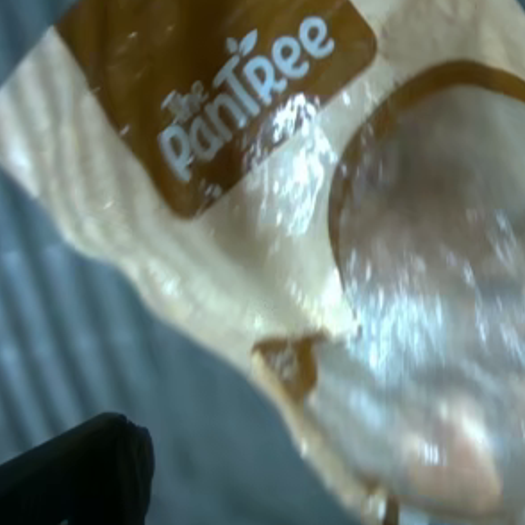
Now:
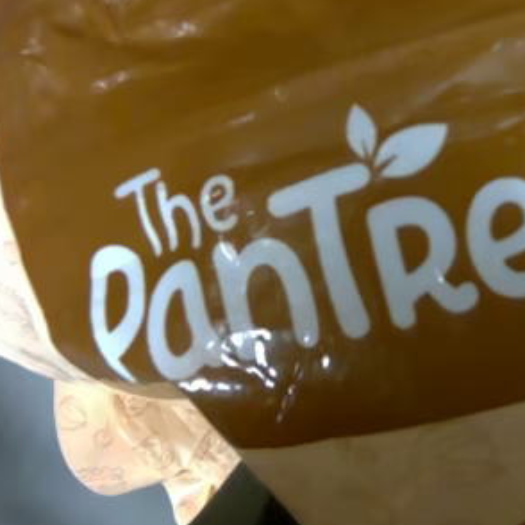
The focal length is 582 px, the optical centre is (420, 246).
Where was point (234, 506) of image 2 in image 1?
on the gripper
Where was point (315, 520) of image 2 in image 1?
on the gripper
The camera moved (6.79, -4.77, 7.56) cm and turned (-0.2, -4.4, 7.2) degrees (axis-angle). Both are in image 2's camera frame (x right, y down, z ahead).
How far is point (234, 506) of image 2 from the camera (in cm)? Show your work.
Same point in image 1: it moves with the camera, so can't triangulate
Depth by eye ≈ 6.4 cm
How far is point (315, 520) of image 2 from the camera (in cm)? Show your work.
Same point in image 1: it moves with the camera, so can't triangulate
Depth by eye ≈ 6.6 cm
